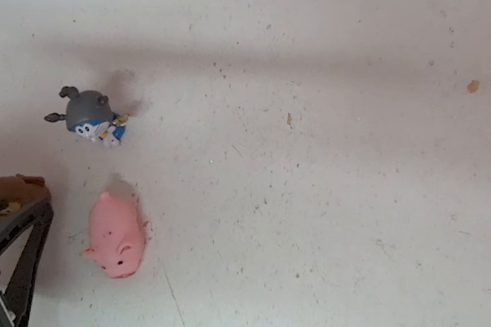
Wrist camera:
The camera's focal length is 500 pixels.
If the photo were mistakenly rotated 180 degrees and then flipped top-to-bottom, which side of centre would the grey figurine be on, right or left?
Right.
If a hook dragged the pink pig horizontally until it reached the nearer side edge of the picture, would it move right or left?
Left.
